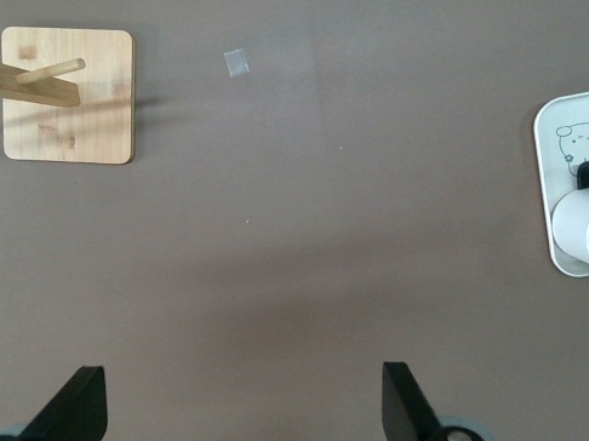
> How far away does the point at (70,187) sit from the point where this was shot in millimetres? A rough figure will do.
580
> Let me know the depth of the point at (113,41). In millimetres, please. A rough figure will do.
545
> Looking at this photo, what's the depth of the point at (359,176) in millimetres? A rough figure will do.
577
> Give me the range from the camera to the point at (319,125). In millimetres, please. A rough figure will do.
568
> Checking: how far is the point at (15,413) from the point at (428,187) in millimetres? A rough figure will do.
621
